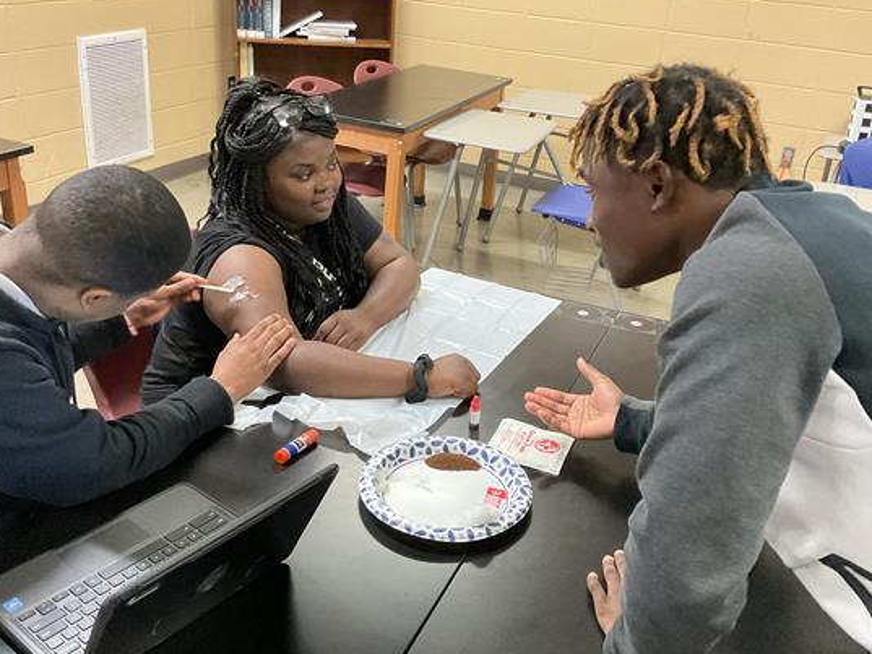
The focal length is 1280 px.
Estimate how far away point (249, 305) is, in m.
2.212
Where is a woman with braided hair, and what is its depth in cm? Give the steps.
Location: (296, 260)
Edge pixels: (228, 94), (351, 396)
Size in pixels = √((351 - 228)² + (396 - 94)²) = 326 px
Physical size ≈ 60.9 cm
Distance from the camera = focal length · physical size / size in pixels = 1280 · 60.9 / 326 = 239.1 cm
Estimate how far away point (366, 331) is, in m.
2.403
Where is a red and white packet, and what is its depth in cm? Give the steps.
Location: (533, 445)
Edge pixels: (494, 434), (565, 456)
Size in pixels = √((565 - 494)² + (456 - 434)²) = 74 px
Physical size ≈ 11.8 cm
Distance from the camera = focal length · physical size / size in pixels = 1280 · 11.8 / 74 = 204.1 cm
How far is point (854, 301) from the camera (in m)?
1.533
